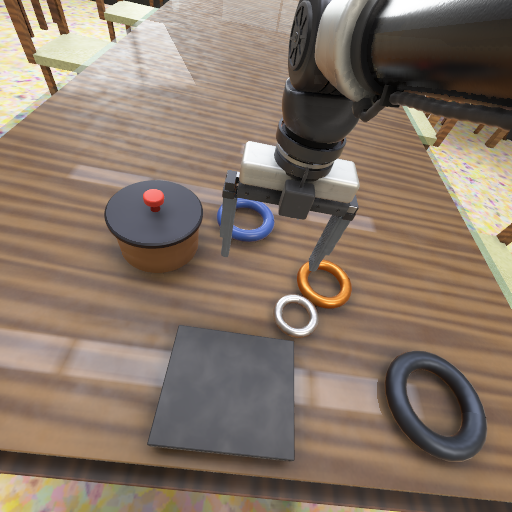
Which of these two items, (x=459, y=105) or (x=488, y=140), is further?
(x=488, y=140)

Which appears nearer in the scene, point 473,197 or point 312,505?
point 312,505

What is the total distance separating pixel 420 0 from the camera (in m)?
0.121

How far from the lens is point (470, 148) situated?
295.1cm

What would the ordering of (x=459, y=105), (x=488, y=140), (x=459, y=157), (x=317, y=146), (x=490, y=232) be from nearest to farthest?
(x=459, y=105)
(x=317, y=146)
(x=490, y=232)
(x=459, y=157)
(x=488, y=140)

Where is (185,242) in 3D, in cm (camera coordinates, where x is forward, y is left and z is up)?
(52.9, 13.2, 2.5)

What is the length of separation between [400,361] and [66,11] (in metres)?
5.032

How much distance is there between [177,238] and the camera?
1.627 feet

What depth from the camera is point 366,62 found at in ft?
0.523

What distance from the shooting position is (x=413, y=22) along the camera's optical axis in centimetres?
12.2

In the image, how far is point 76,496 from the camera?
90.2cm

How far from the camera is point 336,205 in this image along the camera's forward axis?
12.67 inches

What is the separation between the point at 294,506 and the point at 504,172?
3.341 meters

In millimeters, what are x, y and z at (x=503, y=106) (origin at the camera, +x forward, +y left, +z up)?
(103, -91, 55)

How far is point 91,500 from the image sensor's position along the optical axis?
2.961ft

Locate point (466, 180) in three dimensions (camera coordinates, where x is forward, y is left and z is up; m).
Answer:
(2.532, -1.887, 0.677)

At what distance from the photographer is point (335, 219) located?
36.2cm

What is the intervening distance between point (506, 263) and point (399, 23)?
58.09 inches

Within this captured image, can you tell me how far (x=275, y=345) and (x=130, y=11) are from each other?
312.4 cm

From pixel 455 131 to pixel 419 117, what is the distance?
161.1cm

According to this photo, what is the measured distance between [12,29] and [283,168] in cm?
426.2

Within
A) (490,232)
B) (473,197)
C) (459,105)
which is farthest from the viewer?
(473,197)

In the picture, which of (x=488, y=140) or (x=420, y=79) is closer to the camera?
(x=420, y=79)
